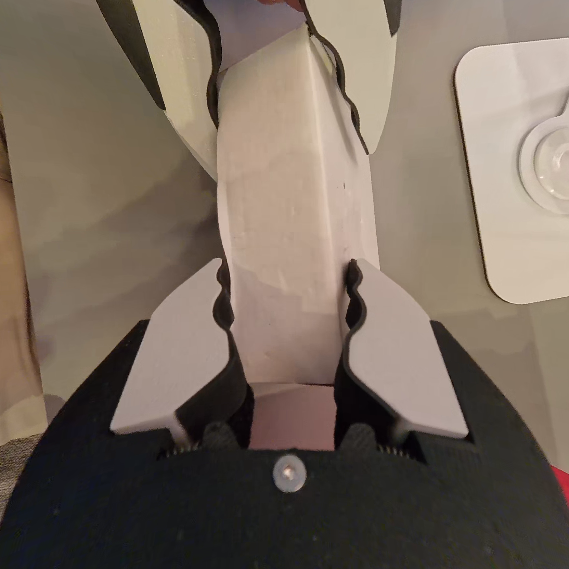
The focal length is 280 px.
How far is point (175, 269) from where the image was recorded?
0.222 meters

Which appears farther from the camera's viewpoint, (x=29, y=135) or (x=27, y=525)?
(x=29, y=135)

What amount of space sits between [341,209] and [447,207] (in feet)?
0.527

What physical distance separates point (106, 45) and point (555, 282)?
0.424m

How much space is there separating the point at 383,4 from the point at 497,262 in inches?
8.49

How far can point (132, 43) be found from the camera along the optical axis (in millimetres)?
113

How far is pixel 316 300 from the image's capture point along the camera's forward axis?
0.114 metres

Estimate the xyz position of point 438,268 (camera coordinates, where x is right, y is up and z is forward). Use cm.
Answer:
(13.3, 1.4, 23.6)

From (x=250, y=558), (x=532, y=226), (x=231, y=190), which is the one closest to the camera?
(x=250, y=558)

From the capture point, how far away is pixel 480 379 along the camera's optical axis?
0.232 ft

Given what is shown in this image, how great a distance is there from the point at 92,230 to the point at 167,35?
0.524ft

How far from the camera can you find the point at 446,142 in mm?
238

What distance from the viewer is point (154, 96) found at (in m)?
0.128

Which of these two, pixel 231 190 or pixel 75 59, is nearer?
pixel 231 190

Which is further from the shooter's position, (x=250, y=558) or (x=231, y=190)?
(x=231, y=190)

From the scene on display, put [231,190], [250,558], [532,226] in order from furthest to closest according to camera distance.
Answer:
[532,226] > [231,190] > [250,558]

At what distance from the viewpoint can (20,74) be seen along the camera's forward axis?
8.50 inches

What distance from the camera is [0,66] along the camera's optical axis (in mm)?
215

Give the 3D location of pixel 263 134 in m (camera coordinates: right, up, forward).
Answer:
(-0.009, 0.067, 0.123)

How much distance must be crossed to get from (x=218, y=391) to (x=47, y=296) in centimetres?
22.2

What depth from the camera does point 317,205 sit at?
0.113 meters

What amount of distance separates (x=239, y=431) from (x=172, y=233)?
165mm

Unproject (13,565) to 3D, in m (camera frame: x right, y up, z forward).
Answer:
(-0.041, -0.043, 0.042)
